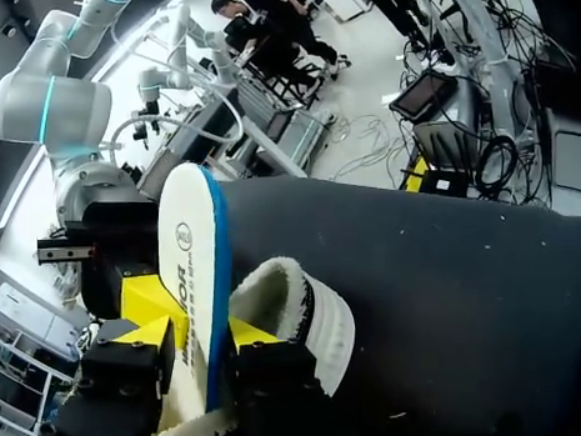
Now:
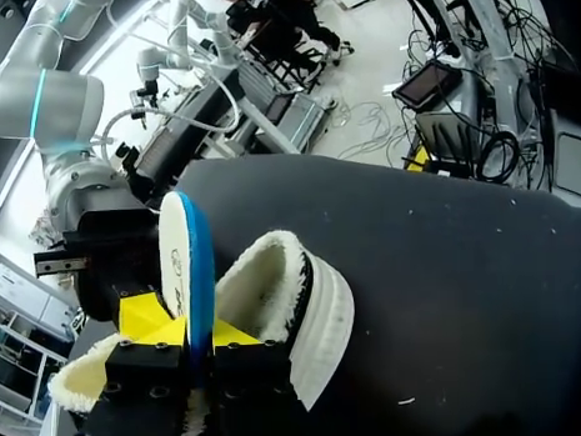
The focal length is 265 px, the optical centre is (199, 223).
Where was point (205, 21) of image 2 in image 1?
[204, 40]
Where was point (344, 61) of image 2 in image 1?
[341, 75]
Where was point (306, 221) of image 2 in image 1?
[304, 245]
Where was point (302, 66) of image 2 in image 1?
[301, 82]
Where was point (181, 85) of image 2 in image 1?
[182, 104]
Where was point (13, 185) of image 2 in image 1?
[17, 204]
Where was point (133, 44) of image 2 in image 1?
[134, 63]
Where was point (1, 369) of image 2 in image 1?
[6, 387]
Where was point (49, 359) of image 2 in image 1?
[54, 378]
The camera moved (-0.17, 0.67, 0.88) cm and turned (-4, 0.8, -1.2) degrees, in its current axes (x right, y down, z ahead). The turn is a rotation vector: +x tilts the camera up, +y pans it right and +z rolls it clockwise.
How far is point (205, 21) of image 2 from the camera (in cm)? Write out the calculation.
Same point in image 1: (204, 40)
Lens distortion: too large to triangulate
Estimated depth ~ 125.3 cm
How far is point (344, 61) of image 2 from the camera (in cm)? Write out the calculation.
Same point in image 1: (341, 75)
Lens distortion: too large to triangulate
Estimated depth ~ 177.3 cm
